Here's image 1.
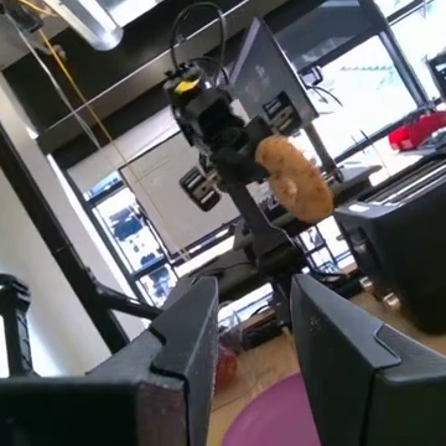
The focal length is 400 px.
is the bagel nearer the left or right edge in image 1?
right
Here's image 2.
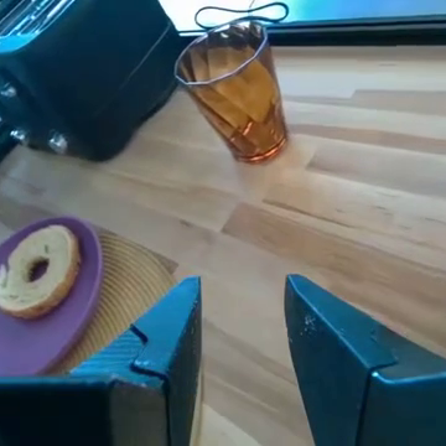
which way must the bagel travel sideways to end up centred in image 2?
right
